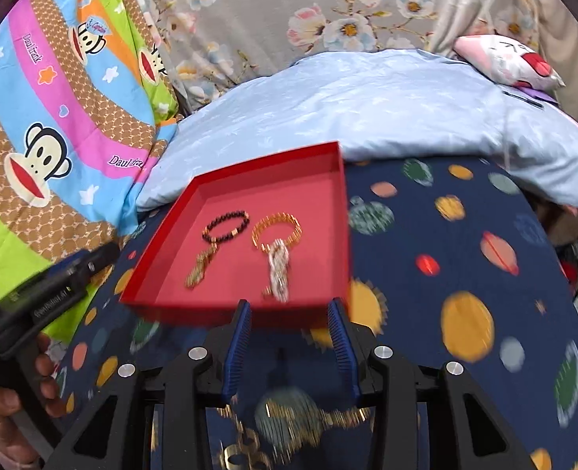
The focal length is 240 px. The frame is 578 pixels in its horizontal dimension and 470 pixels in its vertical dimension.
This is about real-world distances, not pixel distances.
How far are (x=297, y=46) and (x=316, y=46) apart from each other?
0.078 m

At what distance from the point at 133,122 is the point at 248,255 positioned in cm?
64.7

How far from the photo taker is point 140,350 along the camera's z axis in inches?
8.70

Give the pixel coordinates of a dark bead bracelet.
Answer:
(226,226)

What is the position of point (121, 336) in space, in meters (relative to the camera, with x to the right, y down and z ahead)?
(-0.219, 0.129, 0.245)

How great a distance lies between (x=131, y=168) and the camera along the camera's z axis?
502 millimetres

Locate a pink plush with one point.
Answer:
(505, 59)

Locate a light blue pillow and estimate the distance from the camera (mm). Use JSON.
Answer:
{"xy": [367, 99], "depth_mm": 462}

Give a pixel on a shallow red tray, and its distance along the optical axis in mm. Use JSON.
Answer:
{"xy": [160, 258], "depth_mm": 290}

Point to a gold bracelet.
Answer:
[277, 229]

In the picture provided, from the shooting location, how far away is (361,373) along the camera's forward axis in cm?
6.4

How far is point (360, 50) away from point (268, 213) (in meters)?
0.954

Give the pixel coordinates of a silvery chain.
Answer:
[279, 273]

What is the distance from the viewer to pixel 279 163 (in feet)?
1.134

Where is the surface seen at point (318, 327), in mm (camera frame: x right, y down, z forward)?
(24, 73, 182)

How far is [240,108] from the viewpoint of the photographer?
0.701 metres

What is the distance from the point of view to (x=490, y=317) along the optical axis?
14.0 centimetres

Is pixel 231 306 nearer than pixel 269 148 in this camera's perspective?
Yes

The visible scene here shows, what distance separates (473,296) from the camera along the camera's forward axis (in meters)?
0.158

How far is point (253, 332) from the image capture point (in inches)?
7.97

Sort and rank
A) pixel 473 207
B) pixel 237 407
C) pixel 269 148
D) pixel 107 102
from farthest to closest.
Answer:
pixel 107 102, pixel 269 148, pixel 473 207, pixel 237 407

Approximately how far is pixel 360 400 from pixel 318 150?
31.2 cm

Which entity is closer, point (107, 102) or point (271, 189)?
point (271, 189)
